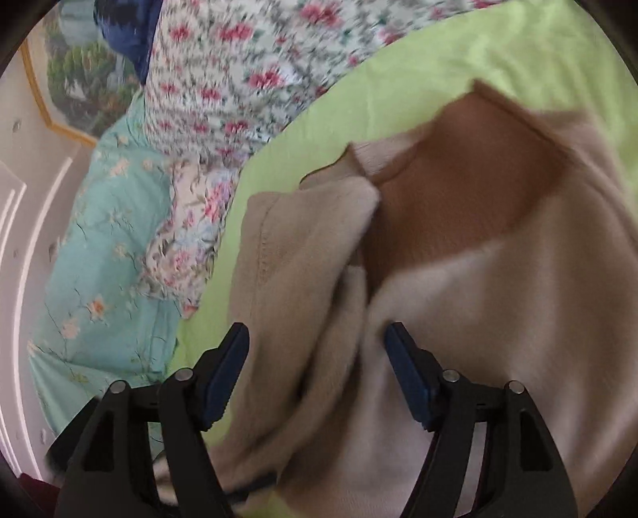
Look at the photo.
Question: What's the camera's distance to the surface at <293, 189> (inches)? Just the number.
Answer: 12.2

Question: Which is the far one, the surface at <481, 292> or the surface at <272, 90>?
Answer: surface at <272, 90>

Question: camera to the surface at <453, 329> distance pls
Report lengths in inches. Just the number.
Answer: 3.9

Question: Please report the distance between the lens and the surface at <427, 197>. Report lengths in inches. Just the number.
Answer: 5.0

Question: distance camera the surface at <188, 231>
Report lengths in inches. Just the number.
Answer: 21.8

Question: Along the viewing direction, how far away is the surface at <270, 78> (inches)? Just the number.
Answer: 11.8

